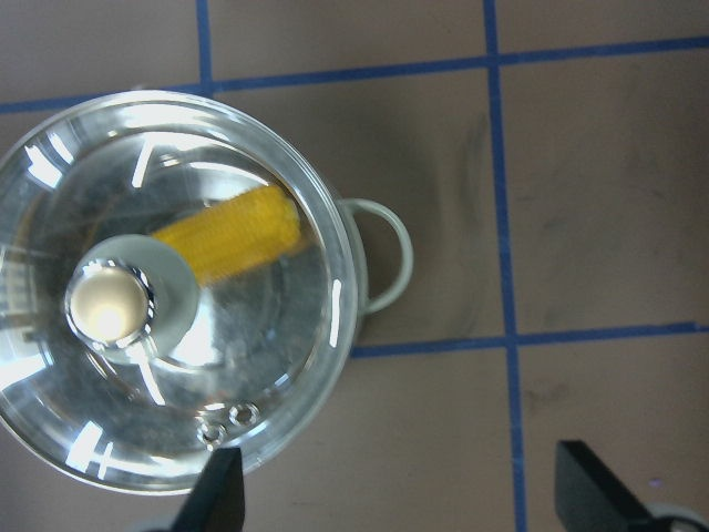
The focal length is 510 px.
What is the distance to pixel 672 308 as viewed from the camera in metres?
0.422

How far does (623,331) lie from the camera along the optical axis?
0.424 meters

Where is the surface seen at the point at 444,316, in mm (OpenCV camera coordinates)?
(70, 45, 429)

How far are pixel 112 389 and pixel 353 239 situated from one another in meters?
0.209

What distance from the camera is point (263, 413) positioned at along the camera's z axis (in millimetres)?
329

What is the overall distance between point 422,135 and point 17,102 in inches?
13.82

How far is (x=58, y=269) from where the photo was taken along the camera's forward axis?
35.7 centimetres

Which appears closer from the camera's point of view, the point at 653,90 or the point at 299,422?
the point at 299,422

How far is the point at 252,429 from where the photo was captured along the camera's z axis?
1.043 ft

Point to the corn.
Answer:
[234, 233]

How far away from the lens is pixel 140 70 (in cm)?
43.6

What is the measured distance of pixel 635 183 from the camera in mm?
422

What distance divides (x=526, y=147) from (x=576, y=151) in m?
0.041

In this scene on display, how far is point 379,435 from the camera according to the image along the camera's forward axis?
43.2 centimetres

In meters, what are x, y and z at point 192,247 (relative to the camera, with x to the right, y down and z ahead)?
(-0.114, -0.010, 0.345)

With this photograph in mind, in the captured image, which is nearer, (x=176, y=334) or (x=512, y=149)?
(x=176, y=334)

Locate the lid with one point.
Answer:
(278, 366)

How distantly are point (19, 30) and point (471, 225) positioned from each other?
42.4cm

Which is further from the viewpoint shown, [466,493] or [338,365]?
[466,493]
